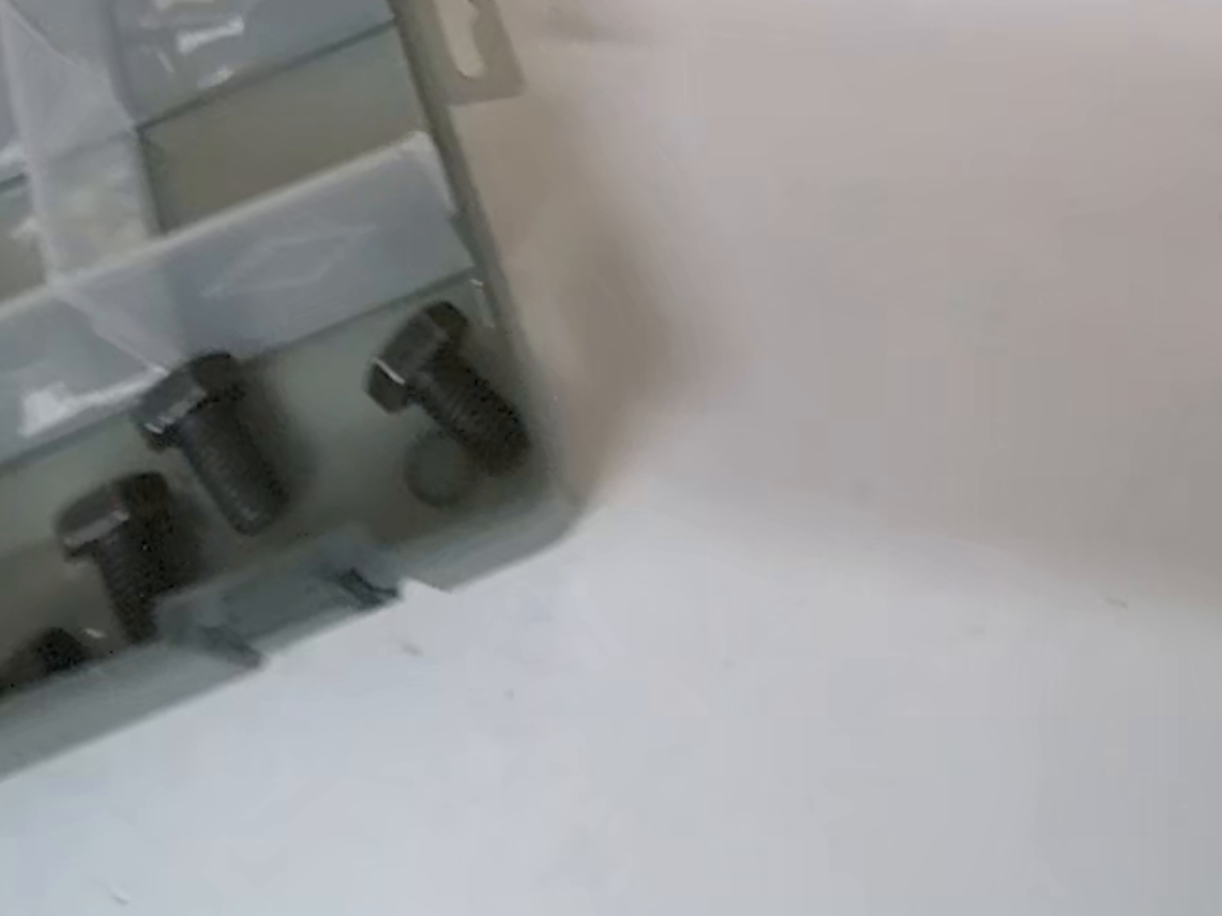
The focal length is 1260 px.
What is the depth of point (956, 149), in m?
0.283
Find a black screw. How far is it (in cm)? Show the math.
Position in the image: (194, 415)
Endpoints: (179, 367), (235, 528)
Span in pixels = sqrt((235 - 179)^2 + (528 - 367)^2) = 170 px
Actual span: about 3.4 cm
Depth = focal length * actual span / span in pixels = 1260 * 3.4 / 170 = 25.2 cm
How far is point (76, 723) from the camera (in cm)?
24.4
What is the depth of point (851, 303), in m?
0.275
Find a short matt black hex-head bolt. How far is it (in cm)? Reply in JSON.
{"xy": [119, 524], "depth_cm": 26.0}
